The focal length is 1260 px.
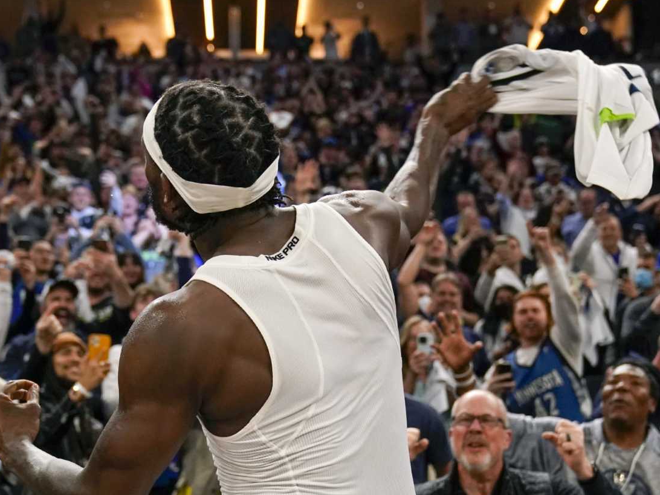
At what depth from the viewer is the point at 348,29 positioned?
28.4m

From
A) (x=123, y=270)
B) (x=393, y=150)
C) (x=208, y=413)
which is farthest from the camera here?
(x=393, y=150)

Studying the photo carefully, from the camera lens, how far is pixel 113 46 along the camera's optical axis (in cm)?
2123

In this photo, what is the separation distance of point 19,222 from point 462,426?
613cm

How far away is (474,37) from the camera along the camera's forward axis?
2263 centimetres

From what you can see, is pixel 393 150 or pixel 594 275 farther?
pixel 393 150

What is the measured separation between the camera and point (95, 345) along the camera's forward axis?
18.6 feet

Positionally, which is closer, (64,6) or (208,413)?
(208,413)

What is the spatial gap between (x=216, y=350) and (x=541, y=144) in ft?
41.0

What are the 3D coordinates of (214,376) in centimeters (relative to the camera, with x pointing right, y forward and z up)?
(-20, 217, -22)

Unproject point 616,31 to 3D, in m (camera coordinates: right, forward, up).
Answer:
(6.14, 27.13, 4.62)

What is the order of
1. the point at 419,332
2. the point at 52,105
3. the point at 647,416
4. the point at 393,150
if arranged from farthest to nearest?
the point at 52,105, the point at 393,150, the point at 419,332, the point at 647,416

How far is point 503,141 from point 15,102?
6541 mm

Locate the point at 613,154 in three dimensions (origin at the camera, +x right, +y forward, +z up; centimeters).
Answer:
(70, 315, 23)

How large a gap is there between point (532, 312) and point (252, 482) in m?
4.65

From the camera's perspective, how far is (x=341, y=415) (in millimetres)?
2235

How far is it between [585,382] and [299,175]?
2106 millimetres

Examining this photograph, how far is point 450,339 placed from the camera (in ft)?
16.5

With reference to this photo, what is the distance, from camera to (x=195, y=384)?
217cm

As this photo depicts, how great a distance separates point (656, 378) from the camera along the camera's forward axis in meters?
5.89

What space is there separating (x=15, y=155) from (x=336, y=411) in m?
11.2

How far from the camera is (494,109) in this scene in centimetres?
330

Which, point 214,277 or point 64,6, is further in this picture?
point 64,6
